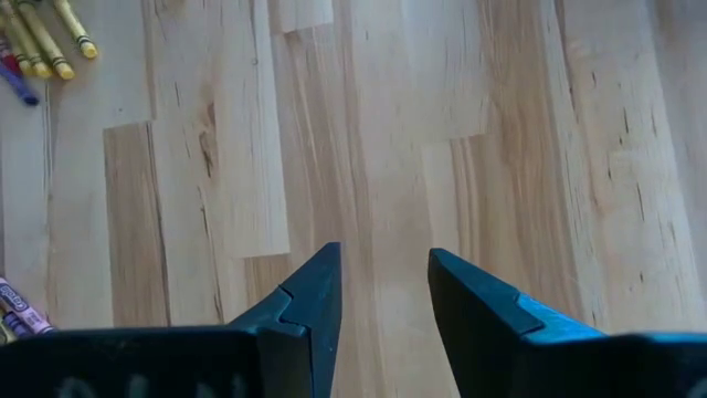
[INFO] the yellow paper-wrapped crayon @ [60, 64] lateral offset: left: 9.1 inches
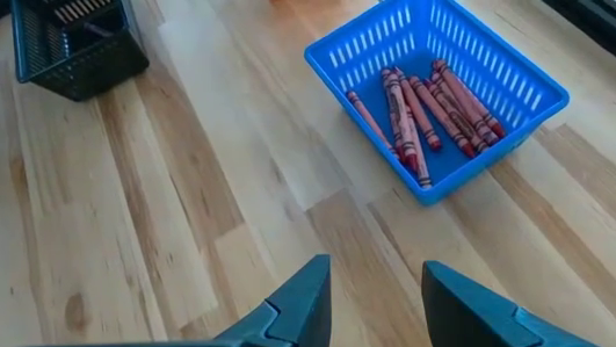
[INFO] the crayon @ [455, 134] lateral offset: right: 2.7 inches
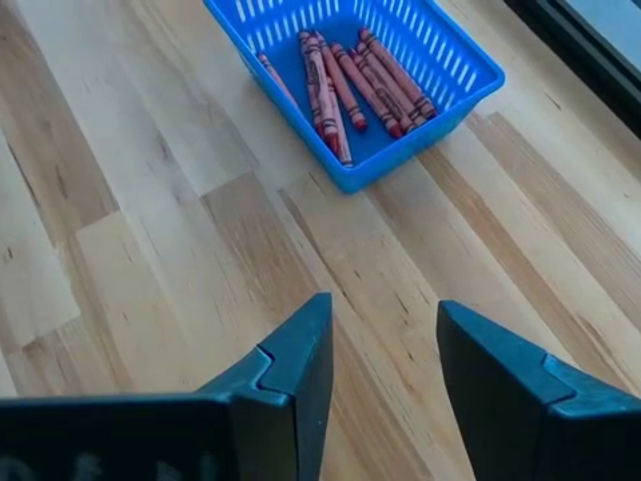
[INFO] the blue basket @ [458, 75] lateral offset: right: 2.1 inches
